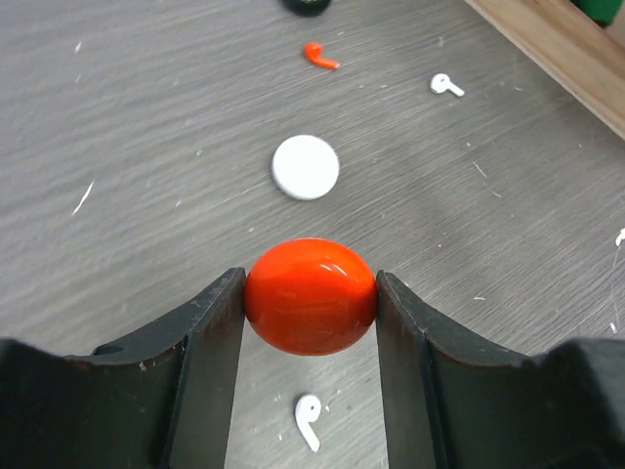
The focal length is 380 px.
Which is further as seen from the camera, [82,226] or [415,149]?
[415,149]

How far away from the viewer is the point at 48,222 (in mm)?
245

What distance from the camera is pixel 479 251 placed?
1.009 feet

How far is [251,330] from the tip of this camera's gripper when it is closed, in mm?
119

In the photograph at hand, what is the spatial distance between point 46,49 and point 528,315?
0.420 meters

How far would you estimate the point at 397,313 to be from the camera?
0.103 metres

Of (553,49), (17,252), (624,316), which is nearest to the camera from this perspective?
(17,252)

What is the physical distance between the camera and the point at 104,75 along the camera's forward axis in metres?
0.283

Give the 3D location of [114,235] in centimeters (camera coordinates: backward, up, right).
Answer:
(-25.1, 0.0, -13.1)

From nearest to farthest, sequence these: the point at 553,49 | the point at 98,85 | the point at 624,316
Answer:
the point at 98,85, the point at 624,316, the point at 553,49

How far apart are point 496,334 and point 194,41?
33.3cm

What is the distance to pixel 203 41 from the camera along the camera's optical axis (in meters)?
0.310

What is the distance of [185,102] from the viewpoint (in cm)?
29.1

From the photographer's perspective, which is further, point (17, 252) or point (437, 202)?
point (437, 202)

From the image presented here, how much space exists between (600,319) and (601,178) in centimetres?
13.7

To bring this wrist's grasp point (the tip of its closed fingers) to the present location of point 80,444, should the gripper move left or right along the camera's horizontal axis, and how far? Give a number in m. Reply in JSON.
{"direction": "left", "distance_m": 0.028}

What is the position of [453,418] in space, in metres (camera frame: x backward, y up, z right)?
(-0.064, -0.031, 0.024)

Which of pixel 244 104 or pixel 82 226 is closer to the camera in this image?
pixel 82 226

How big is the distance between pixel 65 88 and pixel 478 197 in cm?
33.1

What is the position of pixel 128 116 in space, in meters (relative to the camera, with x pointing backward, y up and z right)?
(-0.278, 0.087, -0.135)

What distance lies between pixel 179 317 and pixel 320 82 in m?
0.276

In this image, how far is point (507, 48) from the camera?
1.264ft

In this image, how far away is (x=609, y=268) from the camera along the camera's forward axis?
1.084 ft

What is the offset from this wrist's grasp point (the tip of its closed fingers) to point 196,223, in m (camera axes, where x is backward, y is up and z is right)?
(-0.116, 0.026, -0.078)

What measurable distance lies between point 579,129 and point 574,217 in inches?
3.90

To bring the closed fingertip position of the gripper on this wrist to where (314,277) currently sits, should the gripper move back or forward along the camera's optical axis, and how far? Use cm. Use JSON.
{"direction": "back", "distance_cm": 2.4}

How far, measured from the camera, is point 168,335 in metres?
0.083
